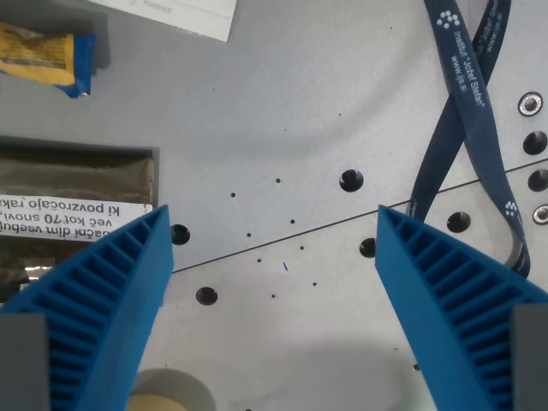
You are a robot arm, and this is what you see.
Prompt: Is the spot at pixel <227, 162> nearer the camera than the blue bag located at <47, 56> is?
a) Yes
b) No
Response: b) No

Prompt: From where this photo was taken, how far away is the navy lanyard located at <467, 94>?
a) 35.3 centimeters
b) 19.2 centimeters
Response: a) 35.3 centimeters

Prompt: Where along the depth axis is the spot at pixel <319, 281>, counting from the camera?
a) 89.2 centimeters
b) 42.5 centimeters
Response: b) 42.5 centimeters

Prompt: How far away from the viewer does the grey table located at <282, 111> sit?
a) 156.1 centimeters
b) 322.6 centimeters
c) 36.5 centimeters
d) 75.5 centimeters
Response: c) 36.5 centimeters

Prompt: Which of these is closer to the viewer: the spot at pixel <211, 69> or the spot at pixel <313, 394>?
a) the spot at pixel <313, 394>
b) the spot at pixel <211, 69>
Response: b) the spot at pixel <211, 69>

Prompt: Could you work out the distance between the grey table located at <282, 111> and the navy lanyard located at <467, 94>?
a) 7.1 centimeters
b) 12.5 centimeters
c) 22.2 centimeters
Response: b) 12.5 centimeters

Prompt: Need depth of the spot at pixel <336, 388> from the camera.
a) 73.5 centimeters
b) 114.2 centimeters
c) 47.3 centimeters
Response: c) 47.3 centimeters

